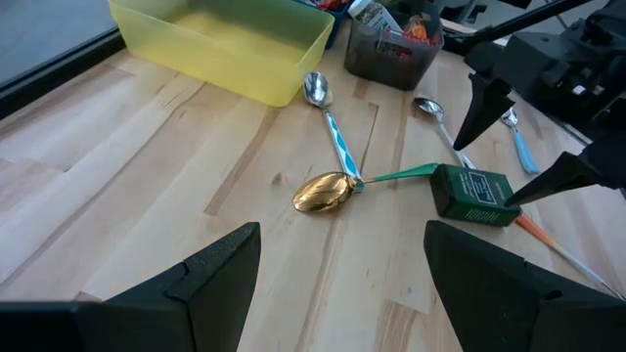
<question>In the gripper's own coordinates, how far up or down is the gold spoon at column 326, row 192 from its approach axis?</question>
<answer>6.6 cm down</answer>
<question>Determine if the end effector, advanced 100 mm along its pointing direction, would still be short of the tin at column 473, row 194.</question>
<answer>yes</answer>
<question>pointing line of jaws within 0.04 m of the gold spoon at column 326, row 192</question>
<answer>no</answer>
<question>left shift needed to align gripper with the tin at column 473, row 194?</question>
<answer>no</answer>
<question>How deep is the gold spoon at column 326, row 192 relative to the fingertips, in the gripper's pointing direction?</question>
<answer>19.9 cm</answer>
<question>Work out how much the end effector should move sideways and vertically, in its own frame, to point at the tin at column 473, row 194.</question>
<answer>15.7 cm right / 7.4 cm down</answer>
